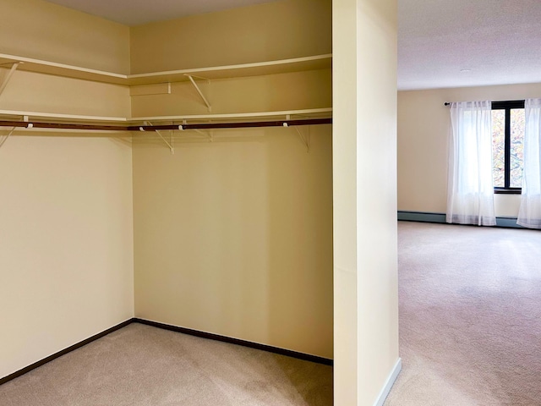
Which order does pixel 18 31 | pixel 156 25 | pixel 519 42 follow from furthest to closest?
pixel 519 42 > pixel 156 25 > pixel 18 31

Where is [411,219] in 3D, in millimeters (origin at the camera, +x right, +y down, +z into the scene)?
(2726, 319, 9281)

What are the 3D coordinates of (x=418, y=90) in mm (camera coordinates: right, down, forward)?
(2768, -2102, 8992)

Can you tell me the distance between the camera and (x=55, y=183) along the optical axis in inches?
128

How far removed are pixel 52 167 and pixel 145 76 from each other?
89cm

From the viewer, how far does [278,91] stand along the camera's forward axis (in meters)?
3.27

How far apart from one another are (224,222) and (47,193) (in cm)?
122

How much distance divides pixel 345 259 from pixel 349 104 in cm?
75

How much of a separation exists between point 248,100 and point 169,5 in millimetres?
824

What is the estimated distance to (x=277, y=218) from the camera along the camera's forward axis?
332cm

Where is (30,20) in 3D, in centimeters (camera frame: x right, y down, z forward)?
(-153, -117, 306)

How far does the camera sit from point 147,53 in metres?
3.75

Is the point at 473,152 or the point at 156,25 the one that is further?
the point at 473,152

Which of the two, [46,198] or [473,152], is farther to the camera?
[473,152]

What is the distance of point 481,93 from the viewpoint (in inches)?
331

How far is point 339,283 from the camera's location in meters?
2.37

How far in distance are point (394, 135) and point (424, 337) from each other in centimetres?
163

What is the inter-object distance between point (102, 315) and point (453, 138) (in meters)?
7.06

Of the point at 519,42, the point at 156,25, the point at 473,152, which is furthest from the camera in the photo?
the point at 473,152

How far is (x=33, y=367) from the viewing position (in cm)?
312

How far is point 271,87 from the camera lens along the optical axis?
330cm

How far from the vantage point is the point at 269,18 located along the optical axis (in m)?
3.27

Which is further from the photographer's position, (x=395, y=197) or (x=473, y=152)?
(x=473, y=152)
